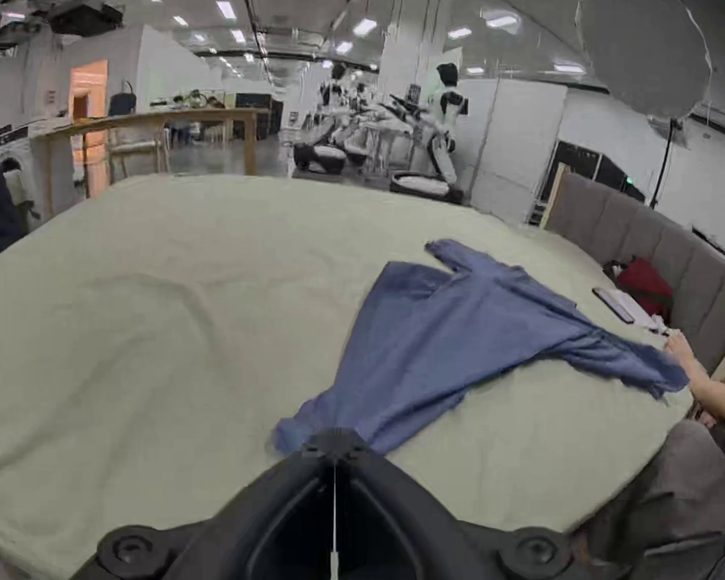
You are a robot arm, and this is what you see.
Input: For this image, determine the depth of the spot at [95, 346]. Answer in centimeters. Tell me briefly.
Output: 21.8 centimetres.
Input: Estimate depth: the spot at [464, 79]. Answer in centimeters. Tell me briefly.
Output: 325.9 centimetres, roughly.
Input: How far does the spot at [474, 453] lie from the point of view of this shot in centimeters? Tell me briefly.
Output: Maybe 22.2 centimetres.
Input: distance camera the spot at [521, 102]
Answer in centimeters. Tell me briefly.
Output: Close to 252.4 centimetres.
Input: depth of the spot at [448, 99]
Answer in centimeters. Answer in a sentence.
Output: I'd estimate 215.2 centimetres.
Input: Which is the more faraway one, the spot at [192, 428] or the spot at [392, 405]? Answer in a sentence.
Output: The spot at [392, 405] is the farther one.
